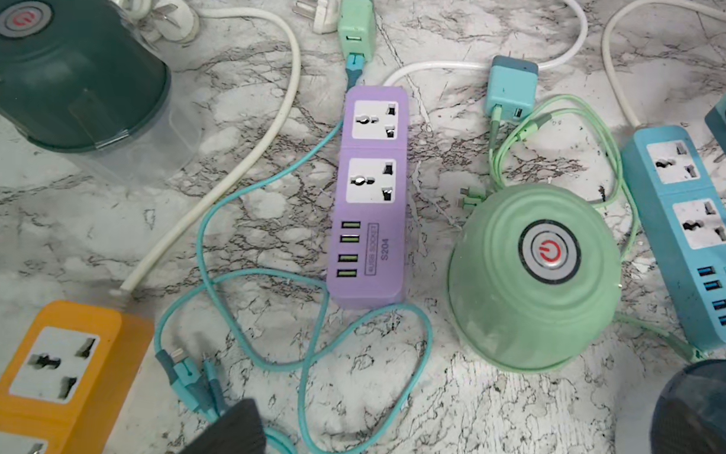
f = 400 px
Find which of point (208, 447) and point (307, 306) lies farther from the camera. Tell me briefly.
Answer: Point (307, 306) is further away.
Find which of point (126, 3) and point (615, 438) lies farther from the camera. Tell me briefly.
Answer: Point (126, 3) is further away.
Find which of point (712, 157) and point (573, 404) lies farther from the camera. Tell me briefly.
Answer: Point (712, 157) is further away.
distance point (208, 447) and point (573, 404)
Tell me briefly.
Answer: Best guess: 0.235 metres.
Could you estimate how far point (641, 405) is from the camera? Tell me briefly.
Answer: It's about 0.233 metres away.
Can you estimate how far point (615, 438) is from point (307, 306)? Tell me briefly.
Answer: My estimate is 0.212 metres.
